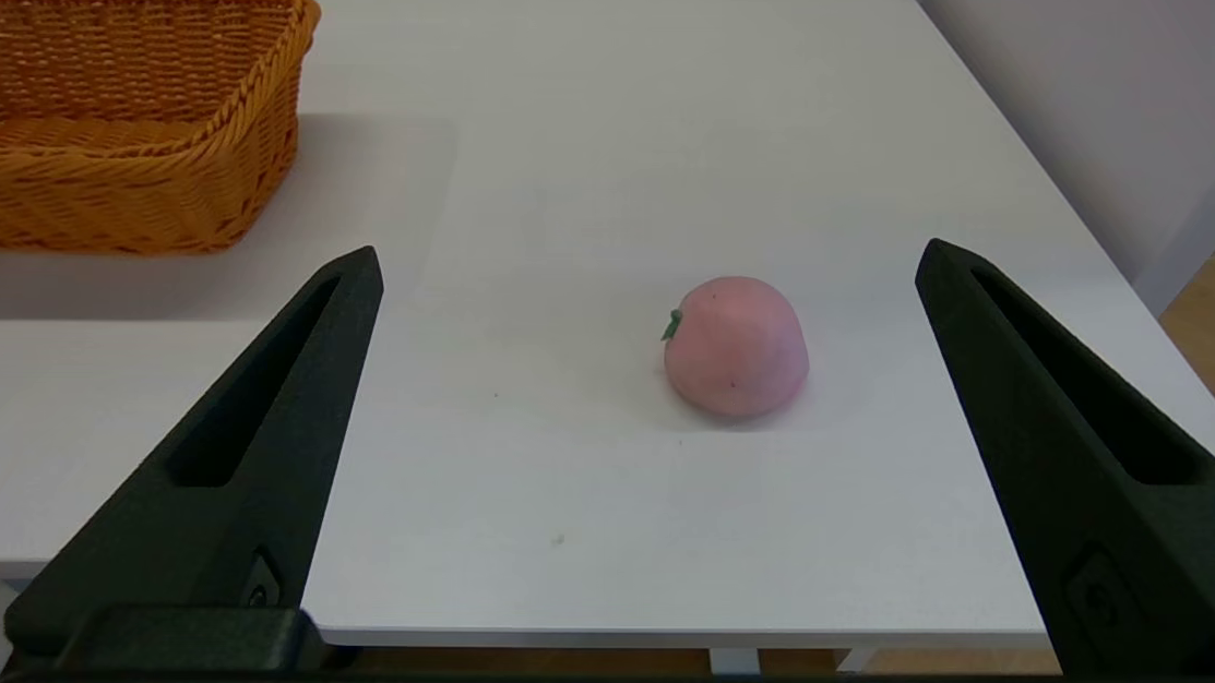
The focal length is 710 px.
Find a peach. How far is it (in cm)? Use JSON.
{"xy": [736, 346], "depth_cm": 27.0}
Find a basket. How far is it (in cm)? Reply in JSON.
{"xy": [91, 116], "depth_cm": 48.2}
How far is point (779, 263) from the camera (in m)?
0.363
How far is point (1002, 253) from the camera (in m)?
0.365
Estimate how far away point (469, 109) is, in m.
0.488
